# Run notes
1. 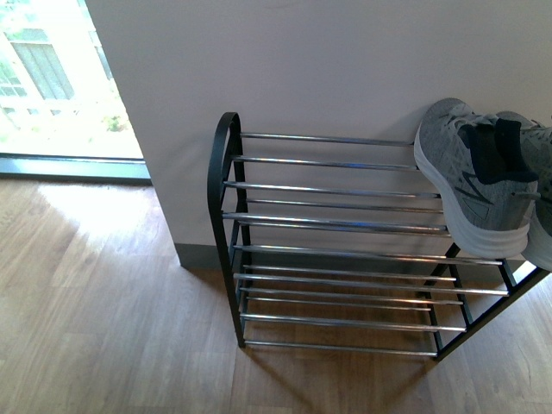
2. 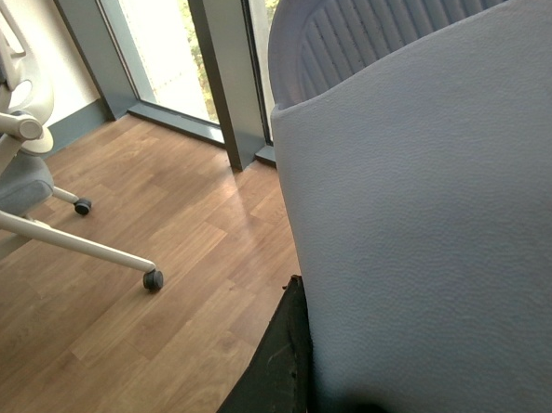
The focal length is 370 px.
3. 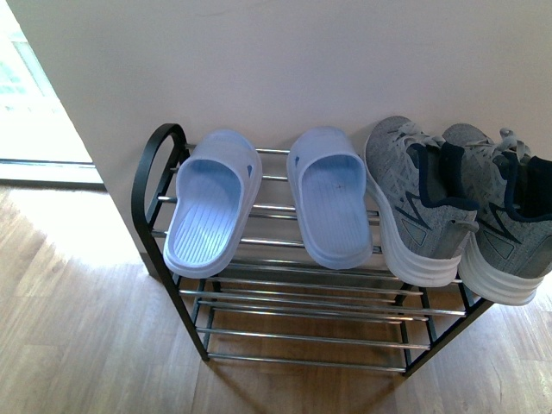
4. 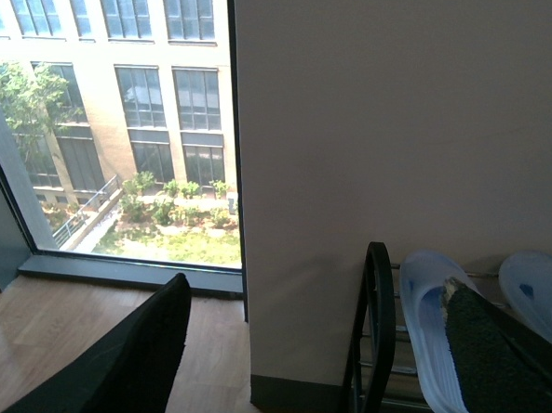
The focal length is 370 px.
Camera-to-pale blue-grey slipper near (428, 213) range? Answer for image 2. The camera is 6.3 centimetres from the pale blue-grey slipper near (428, 213).
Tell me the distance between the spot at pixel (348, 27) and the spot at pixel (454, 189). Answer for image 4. Roughly 24.8 centimetres.
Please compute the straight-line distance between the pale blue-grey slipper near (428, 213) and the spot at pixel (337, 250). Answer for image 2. Roughly 1.8 centimetres.
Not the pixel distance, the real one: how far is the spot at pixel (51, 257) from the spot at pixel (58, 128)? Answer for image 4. I'd say 48.4 centimetres.
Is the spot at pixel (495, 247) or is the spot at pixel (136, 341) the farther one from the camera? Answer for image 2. The spot at pixel (136, 341) is farther.
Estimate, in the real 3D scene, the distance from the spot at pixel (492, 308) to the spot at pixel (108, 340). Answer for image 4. Estimated: 8.3 centimetres.
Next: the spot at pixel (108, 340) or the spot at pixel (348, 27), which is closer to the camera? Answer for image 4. The spot at pixel (108, 340), it seems.
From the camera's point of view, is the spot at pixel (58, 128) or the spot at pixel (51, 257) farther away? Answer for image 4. The spot at pixel (51, 257), it's more distant.
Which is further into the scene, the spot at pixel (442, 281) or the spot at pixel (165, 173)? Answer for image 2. The spot at pixel (165, 173) is farther.
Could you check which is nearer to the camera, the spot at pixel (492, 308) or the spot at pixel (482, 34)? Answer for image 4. It's the spot at pixel (492, 308).
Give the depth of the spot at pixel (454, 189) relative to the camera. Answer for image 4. The camera is 48.5 centimetres from the spot at pixel (454, 189).
